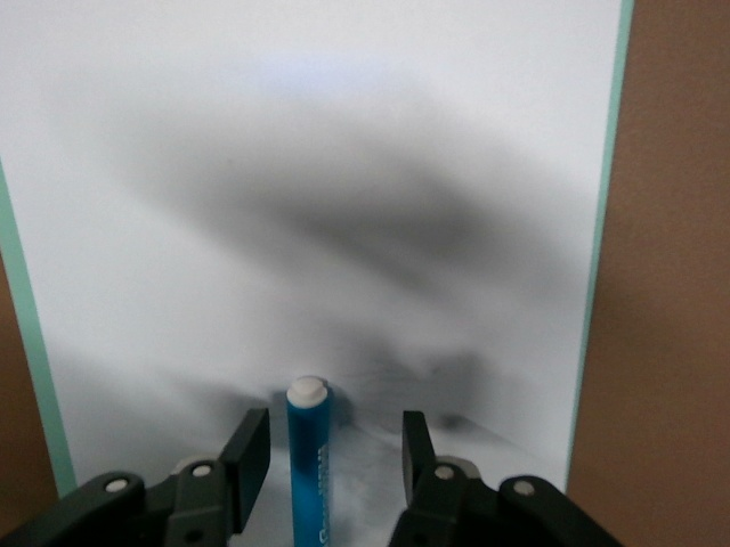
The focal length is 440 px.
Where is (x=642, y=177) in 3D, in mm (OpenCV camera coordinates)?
(92, -33, 147)

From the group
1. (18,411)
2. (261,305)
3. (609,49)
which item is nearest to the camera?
(609,49)

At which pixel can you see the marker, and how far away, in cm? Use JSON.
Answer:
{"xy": [307, 457], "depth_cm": 16.8}

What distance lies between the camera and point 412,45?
0.140 m

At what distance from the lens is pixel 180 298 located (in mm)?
169

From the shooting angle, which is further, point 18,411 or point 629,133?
point 18,411

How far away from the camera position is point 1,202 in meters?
0.165

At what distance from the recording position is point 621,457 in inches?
6.86

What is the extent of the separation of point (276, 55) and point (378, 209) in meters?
0.060

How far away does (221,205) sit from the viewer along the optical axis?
0.158 m

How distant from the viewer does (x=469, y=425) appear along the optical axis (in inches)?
6.83

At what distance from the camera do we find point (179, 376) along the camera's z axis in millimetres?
178

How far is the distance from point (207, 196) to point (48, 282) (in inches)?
2.98

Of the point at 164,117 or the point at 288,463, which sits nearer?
the point at 164,117

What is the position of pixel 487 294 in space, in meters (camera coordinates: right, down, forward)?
(0.043, 0.007, 0.159)

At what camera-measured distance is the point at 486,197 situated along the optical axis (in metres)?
0.151

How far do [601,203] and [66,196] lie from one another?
0.191 metres

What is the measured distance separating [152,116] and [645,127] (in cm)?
16.5
